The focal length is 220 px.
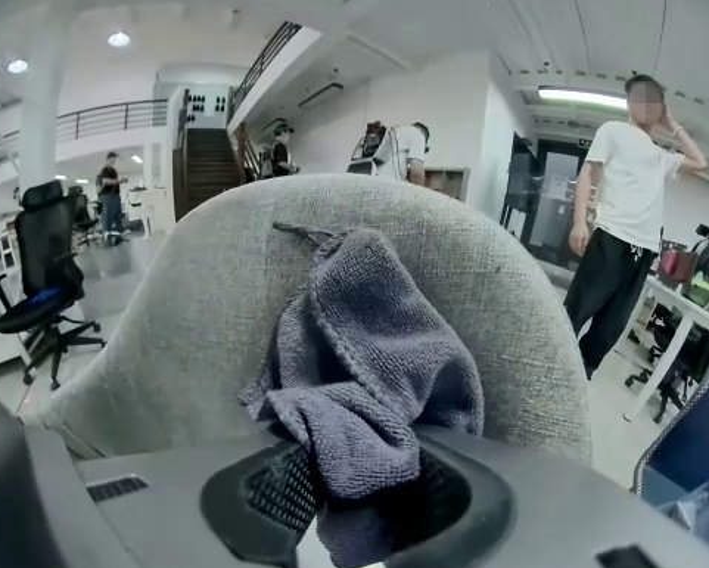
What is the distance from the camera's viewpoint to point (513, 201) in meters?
2.21

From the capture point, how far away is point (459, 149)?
91.71 inches

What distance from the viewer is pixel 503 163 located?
2.58 m

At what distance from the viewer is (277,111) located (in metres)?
4.21

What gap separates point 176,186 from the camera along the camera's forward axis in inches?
108.18

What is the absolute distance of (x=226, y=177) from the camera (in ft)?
14.00

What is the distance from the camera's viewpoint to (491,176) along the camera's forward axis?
2.48 meters

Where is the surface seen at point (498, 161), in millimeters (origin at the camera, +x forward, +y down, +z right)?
(2484, -1659, 1872)

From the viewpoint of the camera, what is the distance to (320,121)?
4279 mm

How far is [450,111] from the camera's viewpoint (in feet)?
7.51

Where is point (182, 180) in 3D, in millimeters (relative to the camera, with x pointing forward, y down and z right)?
(2806, -1622, -2593)

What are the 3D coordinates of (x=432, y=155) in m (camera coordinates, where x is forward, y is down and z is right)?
(2.607, -1.658, 0.979)

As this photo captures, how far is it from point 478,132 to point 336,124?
111.37 inches

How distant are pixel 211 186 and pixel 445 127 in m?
4.22
